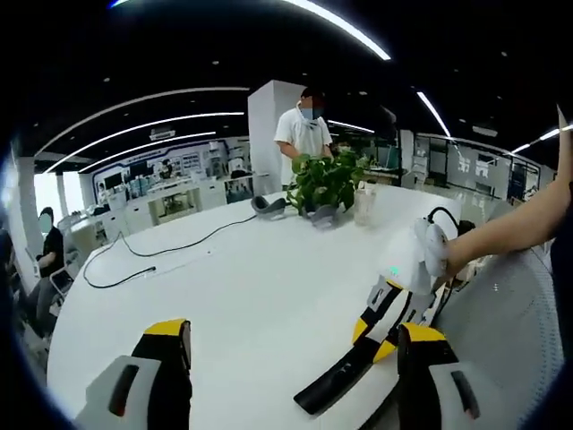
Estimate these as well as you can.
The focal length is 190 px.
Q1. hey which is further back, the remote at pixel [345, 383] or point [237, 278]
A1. point [237, 278]

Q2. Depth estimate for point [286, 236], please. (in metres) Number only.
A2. 0.646

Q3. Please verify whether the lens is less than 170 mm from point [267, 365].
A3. no

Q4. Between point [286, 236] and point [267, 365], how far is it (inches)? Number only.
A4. 18.0

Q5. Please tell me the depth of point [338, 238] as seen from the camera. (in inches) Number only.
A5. 23.9

